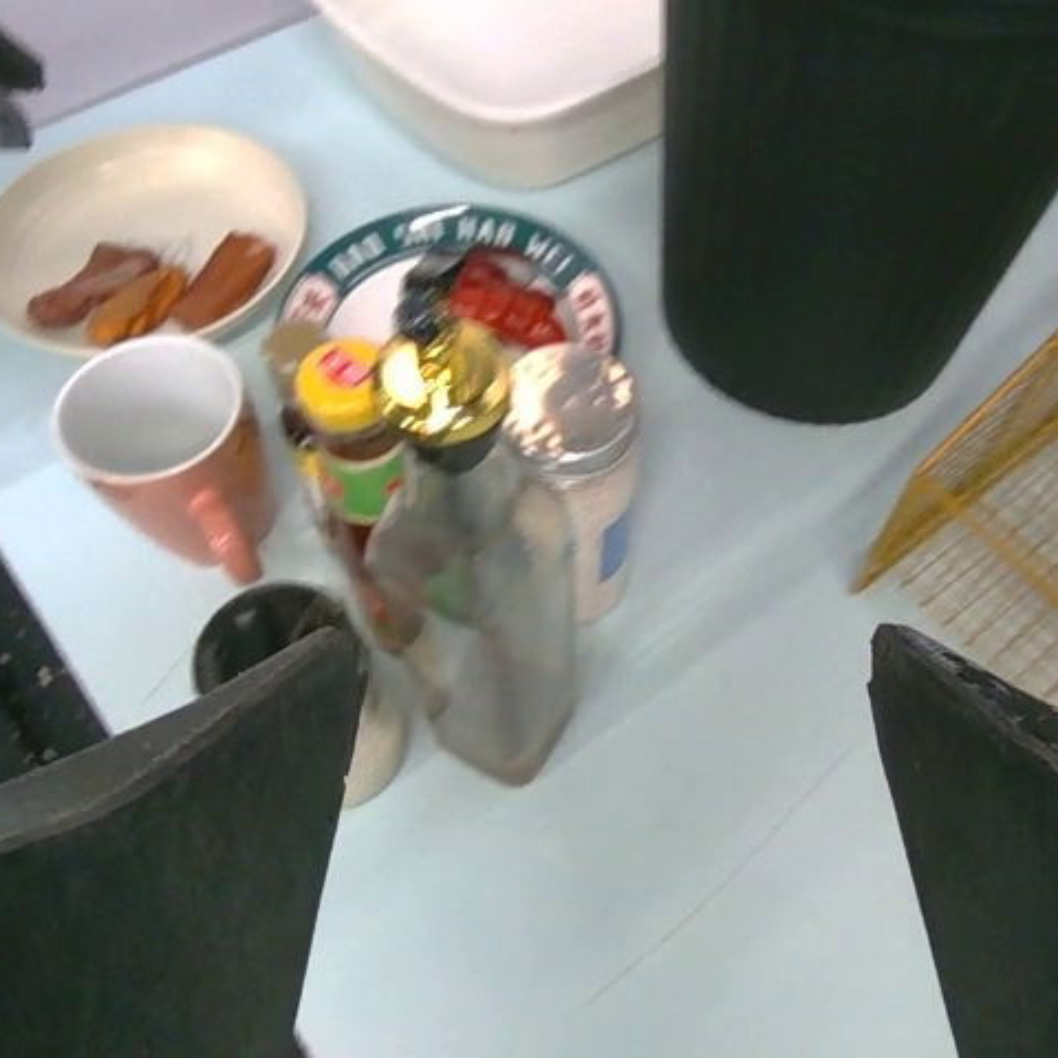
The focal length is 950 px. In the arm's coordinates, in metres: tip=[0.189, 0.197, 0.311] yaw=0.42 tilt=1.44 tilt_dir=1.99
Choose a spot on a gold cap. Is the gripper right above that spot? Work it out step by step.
Gold cap: pixel (441, 375)
Going straight down, the gripper lands at: (598, 942)
Gap right in the image ≈ -0.040 m
Gap up in the image ≈ 0.082 m
Image right, in the arm's axes = (cos(yaw), sin(yaw)) = (cos(0.42), sin(0.42)) = (0.913, 0.408)
Image up, in the arm's axes = (-sin(yaw), cos(yaw)) = (-0.408, 0.913)
Move = gap right × image right + gap up × image up = -0.040 × (0.913, 0.408) + 0.082 × (-0.408, 0.913) = (-0.070, 0.059) m
Goal = tip + move = (0.189, 0.197) + (-0.070, 0.059) = (0.119, 0.256) m
Length of the move = √((-0.070)² + 0.059²) = 0.092 m
Lined up (within 0.02 m)? 0.092 ≥ 0.02, so no
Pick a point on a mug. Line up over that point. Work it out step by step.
Mug: pixel (157, 439)
Going straight down, the gripper lands at: (598, 942)
Gap right in the image ≈ -0.224 m
Gap up in the image ≈ 0.223 m
Image right, in the arm's axes = (cos(yaw), sin(yaw)) = (cos(0.42), sin(0.42)) = (0.913, 0.408)
Image up, in the arm's axes = (-sin(yaw), cos(yaw)) = (-0.408, 0.913)
Move = gap right × image right + gap up × image up = -0.224 × (0.913, 0.408) + 0.223 × (-0.408, 0.913) = (-0.295, 0.112) m
Goal = tip + move = (0.189, 0.197) + (-0.295, 0.112) = (-0.106, 0.309) m
Length of the move = √((-0.295)² + 0.112²) = 0.316 m
Lined up to begin with (within 0.02 m)? 0.316 ≥ 0.02, so no
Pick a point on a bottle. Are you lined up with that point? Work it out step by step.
Bottle: pixel (468, 545)
Going straight down, the gripper lands at: (598, 942)
Gap right in the image ≈ -0.040 m
Gap up in the image ≈ 0.076 m
Image right, in the arm's axes = (cos(yaw), sin(yaw)) = (cos(0.42), sin(0.42)) = (0.913, 0.408)
Image up, in the arm's axes = (-sin(yaw), cos(yaw)) = (-0.408, 0.913)
Move = gap right × image right + gap up × image up = -0.040 × (0.913, 0.408) + 0.076 × (-0.408, 0.913) = (-0.068, 0.053) m
Goal = tip + move = (0.189, 0.197) + (-0.068, 0.053) = (0.121, 0.250) m
Length of the move = √((-0.068)² + 0.053²) = 0.086 m
Lined up (within 0.02 m)? 0.086 ≥ 0.02, so no
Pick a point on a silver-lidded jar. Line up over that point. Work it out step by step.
Silver-lidded jar: pixel (571, 417)
Going straight down, the gripper lands at: (598, 942)
Gap right in the image ≈ -0.014 m
Gap up in the image ≈ 0.164 m
Image right, in the arm's axes = (cos(yaw), sin(yaw)) = (cos(0.42), sin(0.42)) = (0.913, 0.408)
Image up, in the arm's axes = (-sin(yaw), cos(yaw)) = (-0.408, 0.913)
Move = gap right × image right + gap up × image up = -0.014 × (0.913, 0.408) + 0.164 × (-0.408, 0.913) = (-0.080, 0.144) m
Goal = tip + move = (0.189, 0.197) + (-0.080, 0.144) = (0.109, 0.341) m
Length of the move = √((-0.080)² + 0.144²) = 0.165 m
Lined up to begin with (within 0.02 m)? 0.165 ≥ 0.02, so no
